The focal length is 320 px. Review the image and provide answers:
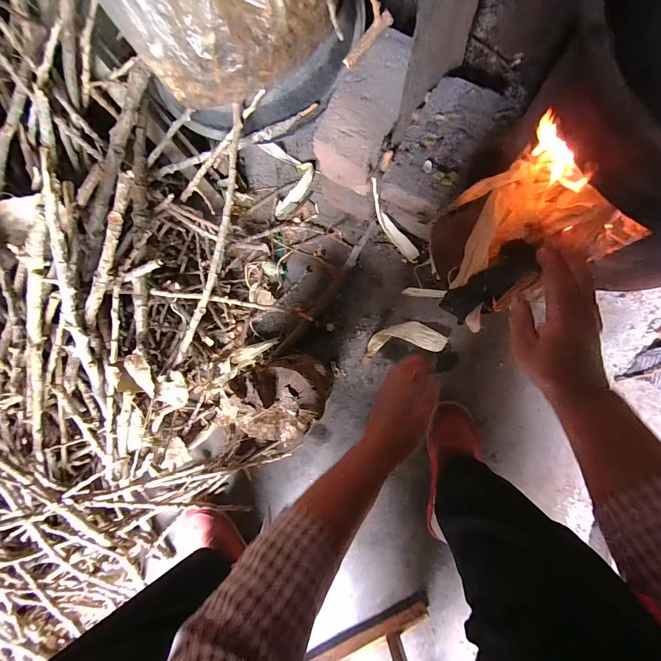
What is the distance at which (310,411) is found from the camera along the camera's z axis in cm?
43.6

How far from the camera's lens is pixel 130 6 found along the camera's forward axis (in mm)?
361

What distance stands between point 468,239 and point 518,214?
65 mm

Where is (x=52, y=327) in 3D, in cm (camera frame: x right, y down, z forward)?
(-40.2, -0.4, 46.5)

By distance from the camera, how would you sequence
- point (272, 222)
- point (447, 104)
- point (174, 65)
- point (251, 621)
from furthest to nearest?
point (272, 222) > point (447, 104) > point (174, 65) > point (251, 621)

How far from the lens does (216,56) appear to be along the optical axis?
387mm

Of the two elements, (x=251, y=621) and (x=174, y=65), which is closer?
(x=251, y=621)

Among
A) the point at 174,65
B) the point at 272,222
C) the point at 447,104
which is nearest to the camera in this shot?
the point at 174,65

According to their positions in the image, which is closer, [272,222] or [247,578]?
[247,578]

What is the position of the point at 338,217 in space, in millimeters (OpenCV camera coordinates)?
(18, -243, 694)

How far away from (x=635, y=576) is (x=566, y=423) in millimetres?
124

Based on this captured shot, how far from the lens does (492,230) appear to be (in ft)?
1.39

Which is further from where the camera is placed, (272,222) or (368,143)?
(272,222)

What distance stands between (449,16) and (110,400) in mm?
832

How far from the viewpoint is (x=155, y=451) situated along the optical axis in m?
0.63

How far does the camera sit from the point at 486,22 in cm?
68.9

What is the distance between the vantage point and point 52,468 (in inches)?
21.34

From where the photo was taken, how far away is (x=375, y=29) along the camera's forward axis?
47.7cm

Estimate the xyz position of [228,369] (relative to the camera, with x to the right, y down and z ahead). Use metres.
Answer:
(-0.203, 0.077, 0.639)

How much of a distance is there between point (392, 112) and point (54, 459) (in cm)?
79.5

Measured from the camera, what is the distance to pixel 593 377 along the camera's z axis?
1.004ft

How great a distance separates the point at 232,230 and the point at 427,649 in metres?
0.90

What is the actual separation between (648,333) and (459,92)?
55.3cm
